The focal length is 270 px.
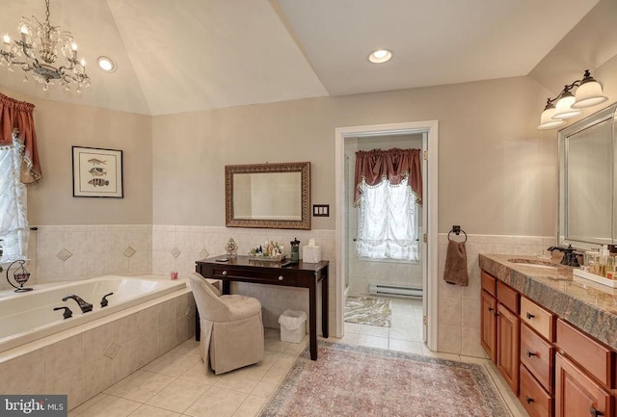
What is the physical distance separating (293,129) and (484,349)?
8.79 ft

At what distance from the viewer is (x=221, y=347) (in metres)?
2.12

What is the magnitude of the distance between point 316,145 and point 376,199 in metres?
1.64

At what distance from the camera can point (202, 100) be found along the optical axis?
3109 millimetres

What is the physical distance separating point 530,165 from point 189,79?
3.38m

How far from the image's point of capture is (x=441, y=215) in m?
2.49

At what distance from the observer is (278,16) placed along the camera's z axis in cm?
215

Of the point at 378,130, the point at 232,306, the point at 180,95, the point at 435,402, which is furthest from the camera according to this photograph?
the point at 180,95

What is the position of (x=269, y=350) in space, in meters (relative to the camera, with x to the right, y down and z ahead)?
(-0.36, 1.32, 2.53)

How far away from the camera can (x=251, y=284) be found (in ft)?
9.98

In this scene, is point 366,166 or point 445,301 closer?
point 445,301

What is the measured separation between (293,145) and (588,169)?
235 cm

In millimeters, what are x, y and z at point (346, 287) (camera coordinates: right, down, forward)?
(574, 1192, 4102)

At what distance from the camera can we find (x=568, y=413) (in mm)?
1251

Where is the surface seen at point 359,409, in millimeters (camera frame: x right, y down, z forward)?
(333, 1327, 1792)

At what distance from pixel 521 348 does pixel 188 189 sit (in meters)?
3.39

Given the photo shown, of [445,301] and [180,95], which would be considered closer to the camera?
[445,301]

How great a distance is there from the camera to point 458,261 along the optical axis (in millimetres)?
2363

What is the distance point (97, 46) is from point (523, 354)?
14.2 feet

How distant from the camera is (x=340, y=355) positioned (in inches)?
96.5

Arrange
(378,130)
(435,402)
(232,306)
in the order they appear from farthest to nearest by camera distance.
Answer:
(378,130) > (232,306) > (435,402)

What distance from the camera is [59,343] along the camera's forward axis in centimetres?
172
